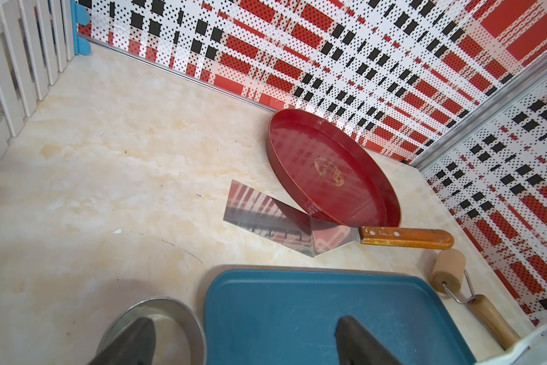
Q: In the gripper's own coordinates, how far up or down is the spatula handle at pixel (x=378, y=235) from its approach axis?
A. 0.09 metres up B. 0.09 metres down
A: B
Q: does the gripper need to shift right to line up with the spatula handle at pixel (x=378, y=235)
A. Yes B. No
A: A
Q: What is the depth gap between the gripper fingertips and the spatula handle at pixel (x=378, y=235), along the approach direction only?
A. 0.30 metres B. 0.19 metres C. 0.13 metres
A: B
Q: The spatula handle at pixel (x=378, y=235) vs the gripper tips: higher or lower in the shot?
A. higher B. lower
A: A
